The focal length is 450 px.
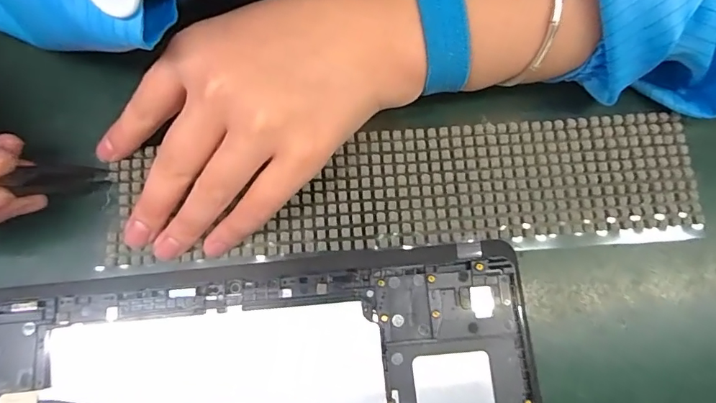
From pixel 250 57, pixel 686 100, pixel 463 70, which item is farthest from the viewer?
pixel 686 100

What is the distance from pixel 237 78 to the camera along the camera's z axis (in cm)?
16.6

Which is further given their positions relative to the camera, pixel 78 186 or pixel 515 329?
pixel 78 186

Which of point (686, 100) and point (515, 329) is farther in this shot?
point (686, 100)

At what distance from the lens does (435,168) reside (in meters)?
0.221

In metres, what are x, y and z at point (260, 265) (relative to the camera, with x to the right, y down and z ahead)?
(-0.042, 0.028, 0.193)

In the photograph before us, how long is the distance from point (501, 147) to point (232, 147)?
13.1 cm

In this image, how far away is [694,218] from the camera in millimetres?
216

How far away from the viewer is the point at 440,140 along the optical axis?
0.224 metres

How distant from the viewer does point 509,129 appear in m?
0.226

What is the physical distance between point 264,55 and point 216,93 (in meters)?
0.024

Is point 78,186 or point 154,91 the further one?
point 78,186

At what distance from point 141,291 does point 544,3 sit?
0.207 metres

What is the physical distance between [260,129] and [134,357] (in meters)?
0.106

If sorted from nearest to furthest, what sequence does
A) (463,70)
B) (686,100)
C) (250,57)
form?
(250,57), (463,70), (686,100)

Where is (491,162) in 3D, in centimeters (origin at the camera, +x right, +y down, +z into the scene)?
(6.6, -1.9, 22.2)

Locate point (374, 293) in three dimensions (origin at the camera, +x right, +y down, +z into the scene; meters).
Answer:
(0.007, 0.038, 0.186)

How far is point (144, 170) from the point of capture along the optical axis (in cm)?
22.1

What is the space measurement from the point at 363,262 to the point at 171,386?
9.2cm

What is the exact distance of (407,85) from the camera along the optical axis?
7.57 inches

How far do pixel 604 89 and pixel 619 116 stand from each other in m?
0.024

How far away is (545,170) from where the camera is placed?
8.73 inches

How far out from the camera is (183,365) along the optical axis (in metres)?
0.181
